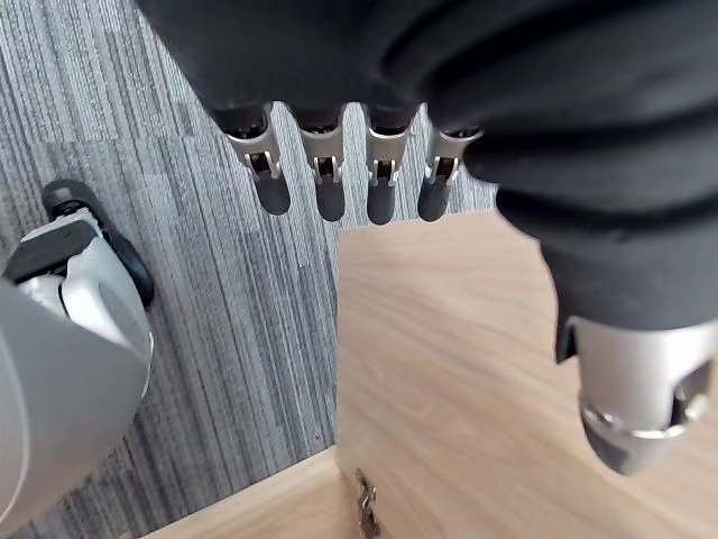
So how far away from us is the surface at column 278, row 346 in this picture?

About 0.607 m.

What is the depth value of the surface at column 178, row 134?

Somewhere near 0.504 m.

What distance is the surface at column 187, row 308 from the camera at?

The camera is 0.530 m from the surface at column 187, row 308.

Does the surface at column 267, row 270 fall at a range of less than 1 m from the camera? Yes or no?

Yes.

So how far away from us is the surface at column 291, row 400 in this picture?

It's 0.629 m away.

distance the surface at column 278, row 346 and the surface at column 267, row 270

Roughly 0.138 m in a straight line.

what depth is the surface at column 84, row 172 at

Roughly 0.456 m.

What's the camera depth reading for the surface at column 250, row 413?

I'd estimate 0.593 m.

